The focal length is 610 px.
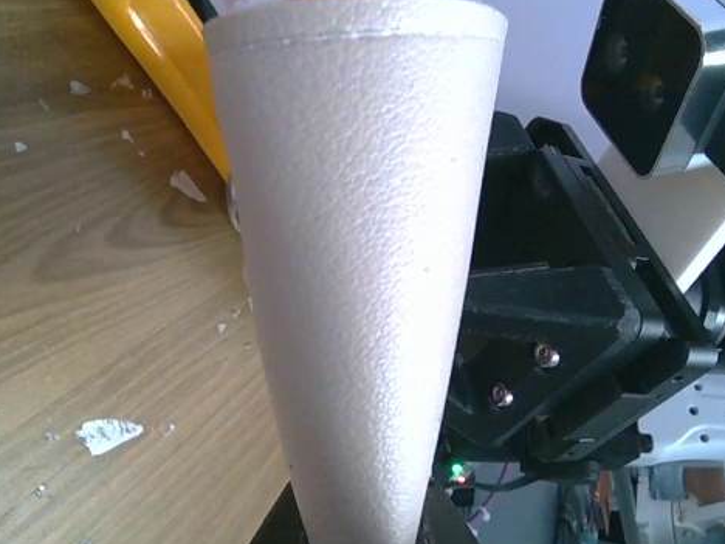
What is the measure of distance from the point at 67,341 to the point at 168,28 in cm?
12.3

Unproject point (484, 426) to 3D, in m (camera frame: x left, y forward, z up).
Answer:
(-0.036, 0.178, -0.046)

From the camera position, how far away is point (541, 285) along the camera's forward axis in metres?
0.153

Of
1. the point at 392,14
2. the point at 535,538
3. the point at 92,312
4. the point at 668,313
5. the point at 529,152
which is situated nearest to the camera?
the point at 392,14

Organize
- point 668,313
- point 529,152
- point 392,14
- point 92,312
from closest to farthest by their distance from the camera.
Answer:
point 392,14
point 668,313
point 529,152
point 92,312

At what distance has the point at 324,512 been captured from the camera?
64mm

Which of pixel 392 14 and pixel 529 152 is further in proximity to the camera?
pixel 529 152

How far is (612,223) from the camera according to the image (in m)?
0.177

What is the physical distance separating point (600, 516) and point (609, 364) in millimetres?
945

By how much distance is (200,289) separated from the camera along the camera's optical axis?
0.935 ft

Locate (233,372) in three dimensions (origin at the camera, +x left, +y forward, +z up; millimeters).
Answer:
(63, 296, -50)

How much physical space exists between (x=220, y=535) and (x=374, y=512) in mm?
242

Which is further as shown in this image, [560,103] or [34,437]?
[560,103]

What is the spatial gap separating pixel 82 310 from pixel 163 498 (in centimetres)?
8.5

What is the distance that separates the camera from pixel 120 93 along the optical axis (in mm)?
259

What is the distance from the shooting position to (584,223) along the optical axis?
0.556 ft

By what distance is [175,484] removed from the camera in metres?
0.256

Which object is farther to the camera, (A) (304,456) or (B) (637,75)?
(B) (637,75)

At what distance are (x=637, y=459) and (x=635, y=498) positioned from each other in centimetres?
111.7

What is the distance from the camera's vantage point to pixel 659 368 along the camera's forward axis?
0.158 m

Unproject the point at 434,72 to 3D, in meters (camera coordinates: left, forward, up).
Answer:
(-0.006, 0.054, 0.017)

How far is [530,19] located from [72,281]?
0.550 m

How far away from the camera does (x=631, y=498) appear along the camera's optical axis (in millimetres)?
1334
